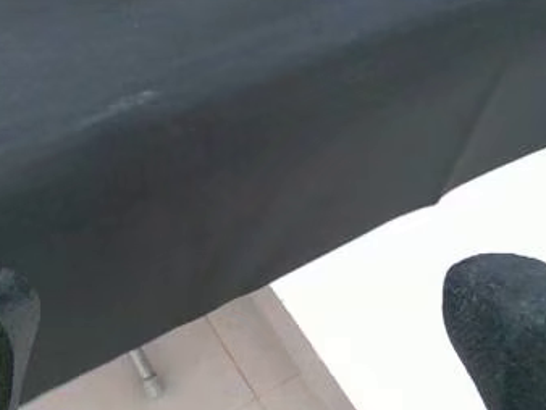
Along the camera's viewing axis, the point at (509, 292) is 9.0 cm out.
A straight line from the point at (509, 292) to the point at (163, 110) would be 12.7 cm long.
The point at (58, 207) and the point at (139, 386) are 74.9 cm apart.
